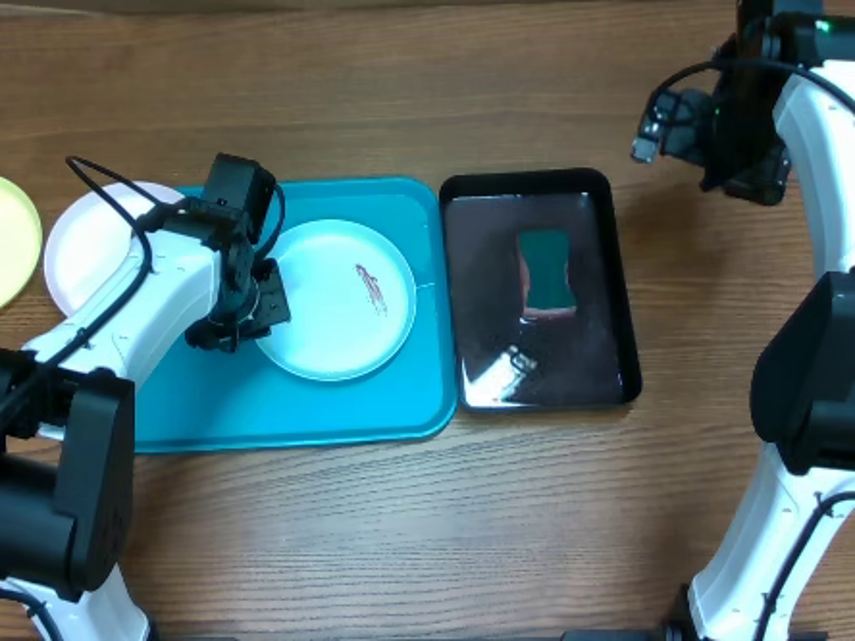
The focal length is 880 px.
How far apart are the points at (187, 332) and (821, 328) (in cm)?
52.7
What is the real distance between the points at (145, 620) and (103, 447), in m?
0.294
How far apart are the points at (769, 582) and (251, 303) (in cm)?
46.1
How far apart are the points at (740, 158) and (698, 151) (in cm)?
3.8
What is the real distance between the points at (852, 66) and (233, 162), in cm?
45.5
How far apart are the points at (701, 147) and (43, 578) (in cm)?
63.6
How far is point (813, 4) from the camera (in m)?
0.672
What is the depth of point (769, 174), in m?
0.779
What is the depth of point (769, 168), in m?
0.780
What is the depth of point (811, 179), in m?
0.576
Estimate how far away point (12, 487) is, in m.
0.483
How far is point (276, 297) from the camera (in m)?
0.828
